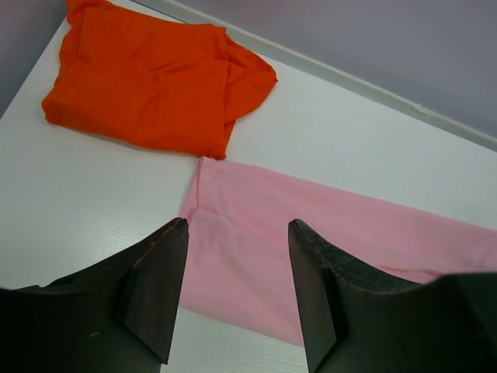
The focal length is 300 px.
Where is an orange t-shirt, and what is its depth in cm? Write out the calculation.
Position in the image: (144, 81)
Edges: (60, 57), (258, 105)
Size in pixels = sqrt((258 - 60)^2 + (105 - 57)^2) = 204 px
Real size: about 27.3 cm
Depth = focal length * real size / size in pixels = 300 * 27.3 / 204 = 40.1 cm
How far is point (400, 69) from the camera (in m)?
0.504
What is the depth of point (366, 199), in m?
0.464
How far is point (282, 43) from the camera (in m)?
0.516
